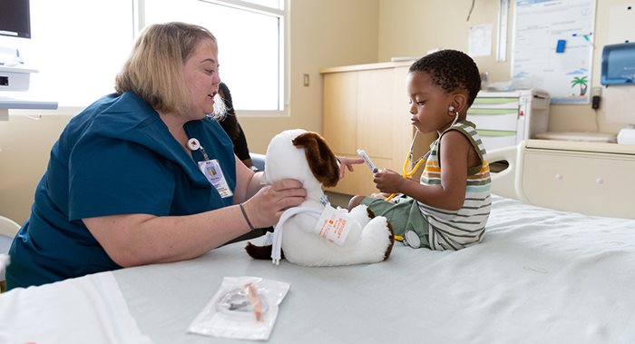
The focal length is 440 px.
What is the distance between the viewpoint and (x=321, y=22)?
13.5ft

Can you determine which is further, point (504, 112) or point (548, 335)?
point (504, 112)

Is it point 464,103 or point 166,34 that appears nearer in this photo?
point 166,34

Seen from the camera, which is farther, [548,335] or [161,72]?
[161,72]

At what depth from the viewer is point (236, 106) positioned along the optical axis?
366 centimetres

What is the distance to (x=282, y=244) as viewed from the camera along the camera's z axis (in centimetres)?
94

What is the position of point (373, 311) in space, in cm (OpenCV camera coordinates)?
(9, 23, 72)

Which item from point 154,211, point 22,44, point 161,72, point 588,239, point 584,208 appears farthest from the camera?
point 22,44

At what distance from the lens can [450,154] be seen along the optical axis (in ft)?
3.70

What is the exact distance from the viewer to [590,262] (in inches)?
40.3

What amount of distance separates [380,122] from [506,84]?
3.39 feet

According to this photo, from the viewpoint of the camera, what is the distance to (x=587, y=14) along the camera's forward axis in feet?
11.1

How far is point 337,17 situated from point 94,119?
371 cm

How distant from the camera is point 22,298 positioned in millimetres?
702

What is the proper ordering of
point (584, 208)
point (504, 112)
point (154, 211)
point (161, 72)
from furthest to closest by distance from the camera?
point (504, 112)
point (584, 208)
point (161, 72)
point (154, 211)

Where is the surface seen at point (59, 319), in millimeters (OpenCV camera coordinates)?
(-381, 217, 644)

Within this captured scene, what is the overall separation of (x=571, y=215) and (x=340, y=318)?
1.24 meters

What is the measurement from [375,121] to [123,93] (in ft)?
9.73

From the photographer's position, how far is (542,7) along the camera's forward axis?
360 centimetres

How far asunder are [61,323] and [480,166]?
1003mm

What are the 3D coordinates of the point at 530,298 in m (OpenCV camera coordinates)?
(0.40, 0.24, 0.81)

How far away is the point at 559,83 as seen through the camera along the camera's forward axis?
11.6ft

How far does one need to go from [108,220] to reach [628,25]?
12.4 ft
